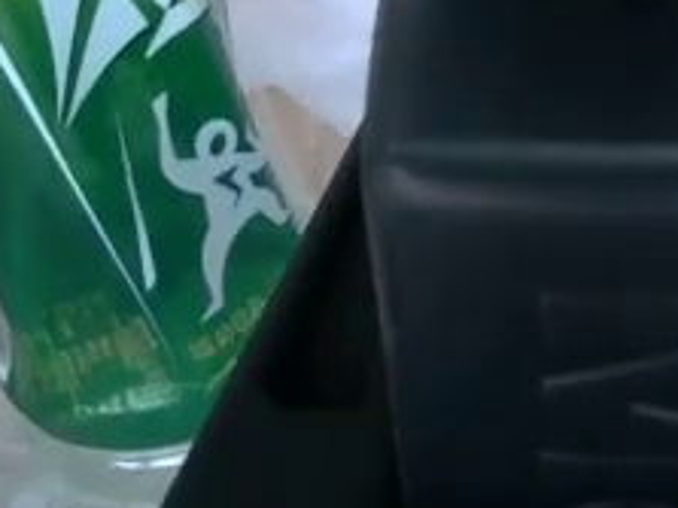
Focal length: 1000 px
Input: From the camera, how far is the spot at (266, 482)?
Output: about 7.8 centimeters
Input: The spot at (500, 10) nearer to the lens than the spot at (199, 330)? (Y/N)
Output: Y
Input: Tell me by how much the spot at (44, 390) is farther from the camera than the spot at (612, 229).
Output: about 16.0 centimeters
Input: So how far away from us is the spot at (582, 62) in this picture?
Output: about 5.9 centimeters
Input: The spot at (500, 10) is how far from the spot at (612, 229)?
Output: about 1.8 centimeters
